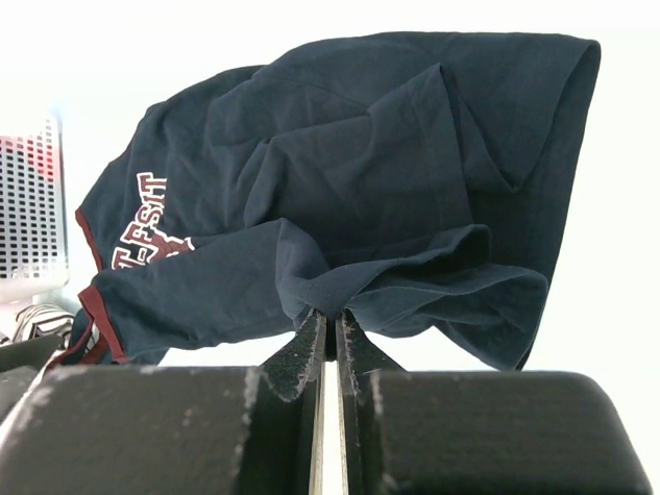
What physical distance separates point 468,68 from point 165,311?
355 mm

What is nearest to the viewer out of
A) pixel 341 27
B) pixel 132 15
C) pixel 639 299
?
pixel 639 299

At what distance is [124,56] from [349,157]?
40.6cm

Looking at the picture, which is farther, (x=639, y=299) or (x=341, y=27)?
(x=341, y=27)

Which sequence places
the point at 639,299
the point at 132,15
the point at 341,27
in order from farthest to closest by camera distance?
the point at 132,15
the point at 341,27
the point at 639,299

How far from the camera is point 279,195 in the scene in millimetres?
342

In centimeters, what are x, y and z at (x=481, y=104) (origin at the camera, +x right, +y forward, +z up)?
(9.7, 26.6, 9.2)

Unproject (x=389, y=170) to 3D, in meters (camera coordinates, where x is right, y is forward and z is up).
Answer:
(0.041, 0.288, 0.053)

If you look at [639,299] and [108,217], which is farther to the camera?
[108,217]

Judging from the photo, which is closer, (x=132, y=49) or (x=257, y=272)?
(x=257, y=272)

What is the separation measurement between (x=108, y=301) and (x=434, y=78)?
1.295 ft

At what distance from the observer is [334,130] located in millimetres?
310

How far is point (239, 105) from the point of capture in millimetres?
372

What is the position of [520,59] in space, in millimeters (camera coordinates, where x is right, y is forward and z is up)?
(118, 255, 116)

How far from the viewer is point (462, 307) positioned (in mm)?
245

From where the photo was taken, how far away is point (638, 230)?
9.06 inches

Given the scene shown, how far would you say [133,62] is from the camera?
0.522m

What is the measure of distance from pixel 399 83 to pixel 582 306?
18.9 cm

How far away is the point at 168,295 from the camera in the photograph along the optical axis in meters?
0.417

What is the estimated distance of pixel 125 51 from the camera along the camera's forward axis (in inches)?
21.00

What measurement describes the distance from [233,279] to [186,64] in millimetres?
263

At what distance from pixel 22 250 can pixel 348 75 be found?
0.542 m

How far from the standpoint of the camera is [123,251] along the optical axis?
496 millimetres
